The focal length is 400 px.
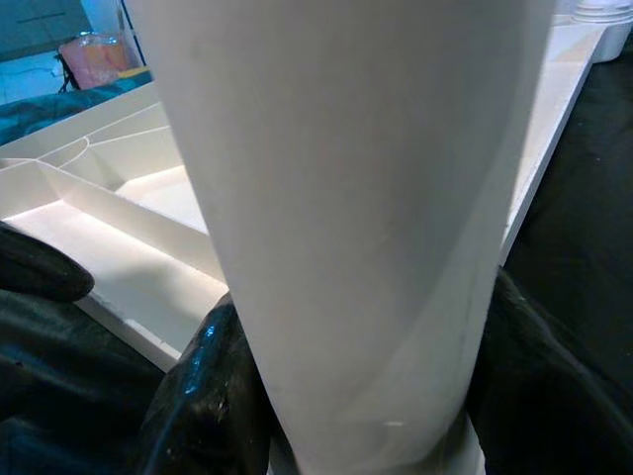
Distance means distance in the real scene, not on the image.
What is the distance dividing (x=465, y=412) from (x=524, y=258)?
0.561 ft

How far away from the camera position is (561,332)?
6.1 centimetres

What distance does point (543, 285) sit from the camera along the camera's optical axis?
19.6cm

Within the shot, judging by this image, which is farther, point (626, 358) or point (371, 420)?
point (626, 358)

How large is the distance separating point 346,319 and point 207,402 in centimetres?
2.3

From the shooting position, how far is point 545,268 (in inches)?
8.17

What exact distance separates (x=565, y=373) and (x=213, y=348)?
5.0 cm

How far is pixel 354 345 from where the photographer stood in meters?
0.052

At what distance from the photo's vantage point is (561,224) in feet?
0.796

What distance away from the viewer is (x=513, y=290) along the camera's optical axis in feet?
0.222

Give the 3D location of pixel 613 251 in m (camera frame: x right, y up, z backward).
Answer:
(0.168, -0.011, -0.225)

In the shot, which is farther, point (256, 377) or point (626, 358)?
point (626, 358)

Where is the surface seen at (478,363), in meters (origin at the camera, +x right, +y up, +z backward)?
(0.024, -0.020, -0.060)

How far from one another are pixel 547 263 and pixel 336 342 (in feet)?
0.653

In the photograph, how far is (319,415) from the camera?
58mm

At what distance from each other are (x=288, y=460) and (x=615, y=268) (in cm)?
22.0

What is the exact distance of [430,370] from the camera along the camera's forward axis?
0.054 m

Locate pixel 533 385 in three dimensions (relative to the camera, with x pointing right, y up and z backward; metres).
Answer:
(0.030, -0.021, -0.055)

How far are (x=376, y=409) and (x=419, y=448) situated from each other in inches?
0.50

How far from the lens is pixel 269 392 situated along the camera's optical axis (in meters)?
0.061
